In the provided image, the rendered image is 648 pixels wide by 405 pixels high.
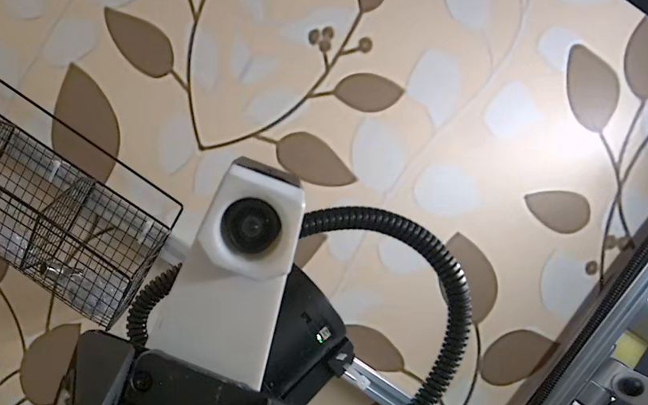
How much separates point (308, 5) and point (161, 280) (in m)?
0.590

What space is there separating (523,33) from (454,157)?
0.513 ft

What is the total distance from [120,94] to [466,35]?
1.450 ft

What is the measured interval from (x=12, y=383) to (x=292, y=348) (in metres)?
0.607

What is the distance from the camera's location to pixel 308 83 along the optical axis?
73.9cm

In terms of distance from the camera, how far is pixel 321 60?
0.742 meters

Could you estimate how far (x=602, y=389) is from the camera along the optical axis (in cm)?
78.7

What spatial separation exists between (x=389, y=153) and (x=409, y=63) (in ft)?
0.346

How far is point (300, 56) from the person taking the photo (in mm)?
737

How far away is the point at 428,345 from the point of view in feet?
2.538

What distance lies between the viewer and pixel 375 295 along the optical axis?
2.483 ft

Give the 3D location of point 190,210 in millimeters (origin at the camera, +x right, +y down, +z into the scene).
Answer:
(-182, 11, 706)

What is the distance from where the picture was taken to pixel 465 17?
30.60 inches

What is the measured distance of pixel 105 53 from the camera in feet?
2.253

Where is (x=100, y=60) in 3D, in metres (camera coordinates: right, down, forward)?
(-0.294, -0.175, 0.685)

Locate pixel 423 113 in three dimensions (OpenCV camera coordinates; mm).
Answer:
(113, -98, 768)

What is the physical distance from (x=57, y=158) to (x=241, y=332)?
0.554 m

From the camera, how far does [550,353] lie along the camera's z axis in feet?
2.644
